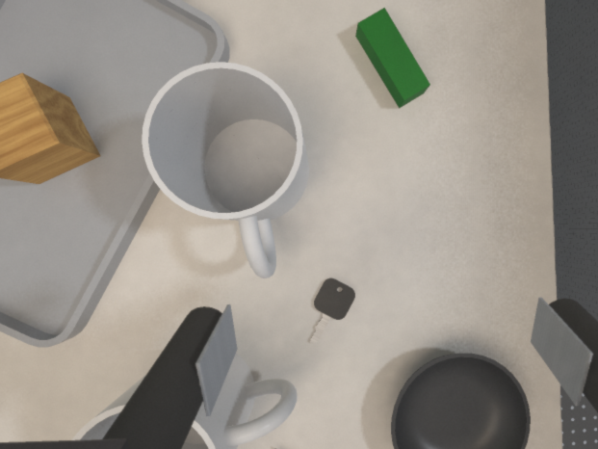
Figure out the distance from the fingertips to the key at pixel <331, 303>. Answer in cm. It's 18.0 centimetres.
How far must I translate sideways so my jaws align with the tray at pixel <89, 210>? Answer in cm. Around 19.4 centimetres left.
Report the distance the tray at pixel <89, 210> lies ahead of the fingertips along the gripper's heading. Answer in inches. 6.6 inches or so.
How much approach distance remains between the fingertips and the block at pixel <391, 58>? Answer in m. 0.205 metres ahead.
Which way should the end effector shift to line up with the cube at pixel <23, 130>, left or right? Left!
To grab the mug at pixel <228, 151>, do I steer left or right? Left, no doubt.
